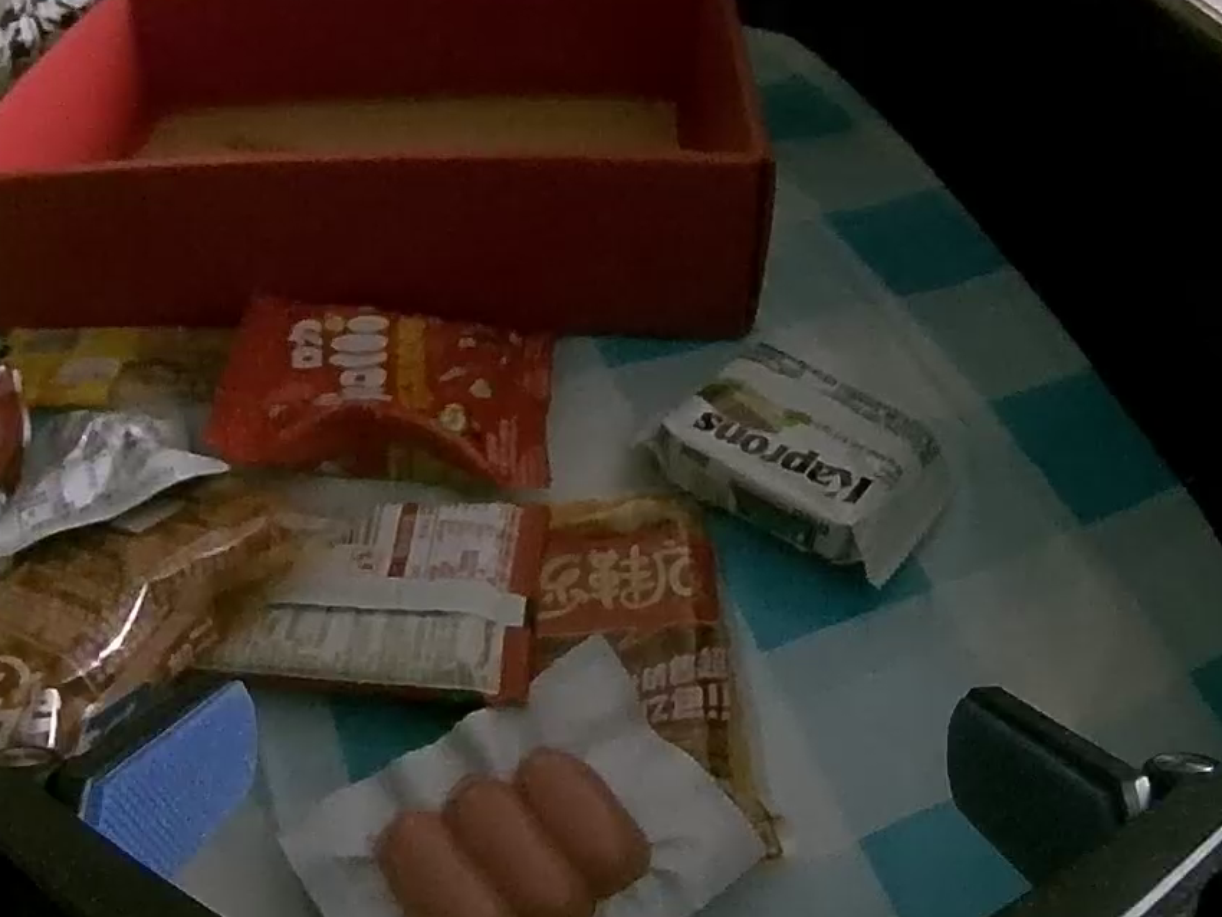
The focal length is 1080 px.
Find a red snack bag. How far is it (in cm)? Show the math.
Pixel: (319, 387)
Opposite edges: (221, 378), (546, 410)
Size in the image = √((546 − 221)² + (410 − 378)²) = 327 px
Real size ≈ 9.9 cm
Distance from the camera = focal length × real size ÷ size in the image = 1080 × 9.9 ÷ 327 = 32.7 cm
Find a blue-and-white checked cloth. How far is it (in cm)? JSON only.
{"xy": [1070, 581], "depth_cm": 28.8}
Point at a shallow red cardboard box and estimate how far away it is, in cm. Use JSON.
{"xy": [55, 230], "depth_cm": 32.1}
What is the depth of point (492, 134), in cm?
45.0
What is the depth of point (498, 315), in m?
0.34
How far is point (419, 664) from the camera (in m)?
0.25
